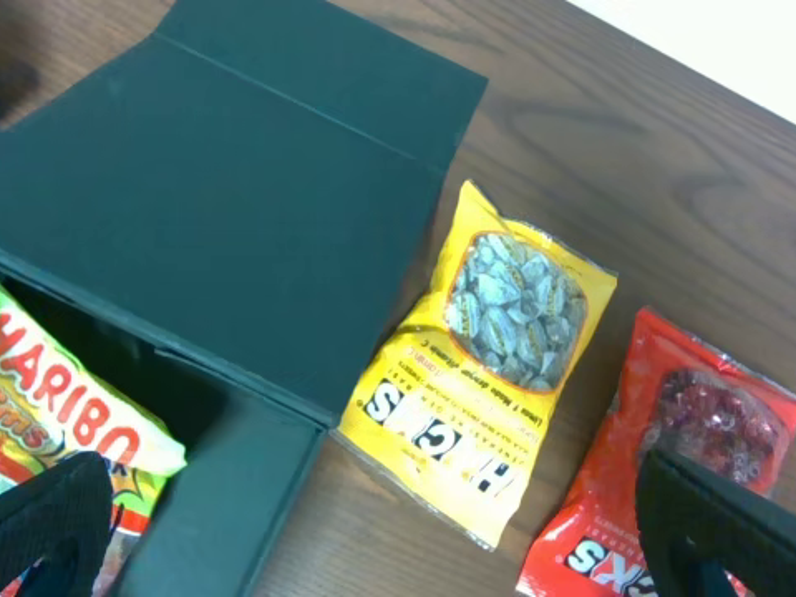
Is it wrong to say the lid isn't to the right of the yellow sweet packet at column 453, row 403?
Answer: no
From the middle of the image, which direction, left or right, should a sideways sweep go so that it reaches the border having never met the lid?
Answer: right
